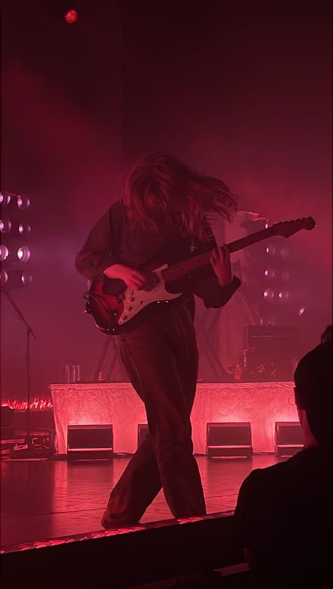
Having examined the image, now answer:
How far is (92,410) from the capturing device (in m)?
3.66

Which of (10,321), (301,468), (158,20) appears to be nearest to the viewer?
(301,468)

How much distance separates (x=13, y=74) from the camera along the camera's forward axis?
3260mm

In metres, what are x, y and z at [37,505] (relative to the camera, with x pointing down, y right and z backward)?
(0.88, -0.53, -3.27)

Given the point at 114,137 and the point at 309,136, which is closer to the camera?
the point at 114,137

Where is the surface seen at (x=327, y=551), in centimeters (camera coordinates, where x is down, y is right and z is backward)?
(46, 29, -142)

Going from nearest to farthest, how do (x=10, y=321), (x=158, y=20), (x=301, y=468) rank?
(x=301, y=468)
(x=10, y=321)
(x=158, y=20)

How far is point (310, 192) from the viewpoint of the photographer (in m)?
4.40

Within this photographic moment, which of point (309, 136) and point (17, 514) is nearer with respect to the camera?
point (17, 514)

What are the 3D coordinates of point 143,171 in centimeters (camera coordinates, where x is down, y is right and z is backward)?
(-58, -11, -373)

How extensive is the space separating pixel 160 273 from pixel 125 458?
87 centimetres

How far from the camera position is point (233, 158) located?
4191 millimetres

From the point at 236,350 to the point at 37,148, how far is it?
4.75 feet

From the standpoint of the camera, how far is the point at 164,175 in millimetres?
3758

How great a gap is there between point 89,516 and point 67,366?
66 cm

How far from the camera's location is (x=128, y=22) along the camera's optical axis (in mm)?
3924

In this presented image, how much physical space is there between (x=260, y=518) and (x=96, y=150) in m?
2.48

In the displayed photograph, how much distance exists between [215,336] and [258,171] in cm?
102

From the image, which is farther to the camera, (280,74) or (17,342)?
(280,74)

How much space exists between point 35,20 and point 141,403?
175cm

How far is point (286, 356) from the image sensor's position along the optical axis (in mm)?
4207

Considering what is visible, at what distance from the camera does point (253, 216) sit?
3.99 m

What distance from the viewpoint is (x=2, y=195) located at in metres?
3.17
